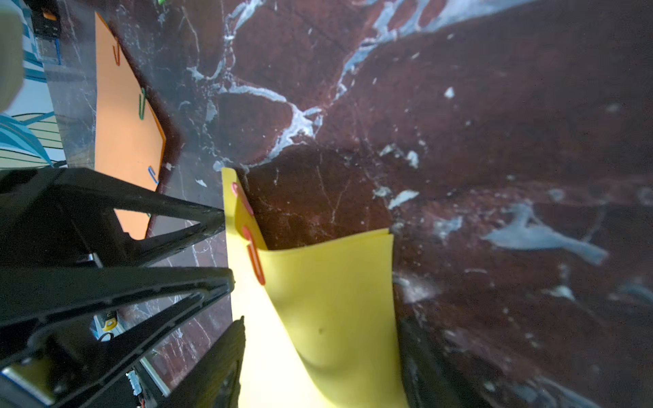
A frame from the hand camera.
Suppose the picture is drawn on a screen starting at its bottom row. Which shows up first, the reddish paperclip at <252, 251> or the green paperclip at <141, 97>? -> The reddish paperclip.
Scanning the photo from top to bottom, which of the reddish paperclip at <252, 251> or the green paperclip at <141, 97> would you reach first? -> The green paperclip.
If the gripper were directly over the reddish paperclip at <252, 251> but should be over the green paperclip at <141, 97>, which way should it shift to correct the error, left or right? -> Left.
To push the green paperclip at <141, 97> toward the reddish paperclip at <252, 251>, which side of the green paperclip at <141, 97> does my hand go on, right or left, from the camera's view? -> Left.
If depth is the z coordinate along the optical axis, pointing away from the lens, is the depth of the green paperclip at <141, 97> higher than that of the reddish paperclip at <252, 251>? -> Yes.
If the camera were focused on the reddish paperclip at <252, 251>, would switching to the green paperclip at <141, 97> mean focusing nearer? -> No.
